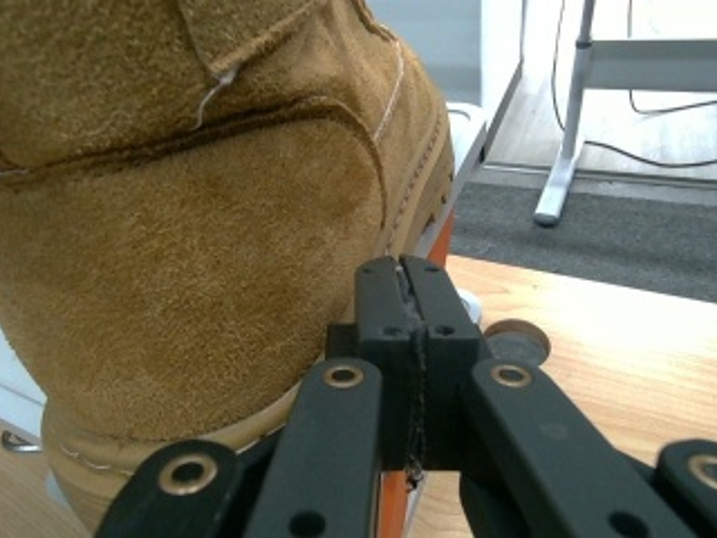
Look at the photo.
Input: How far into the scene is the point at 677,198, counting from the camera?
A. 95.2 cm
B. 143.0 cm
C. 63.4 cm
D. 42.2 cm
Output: B
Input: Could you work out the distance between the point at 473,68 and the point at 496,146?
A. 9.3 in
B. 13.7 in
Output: B
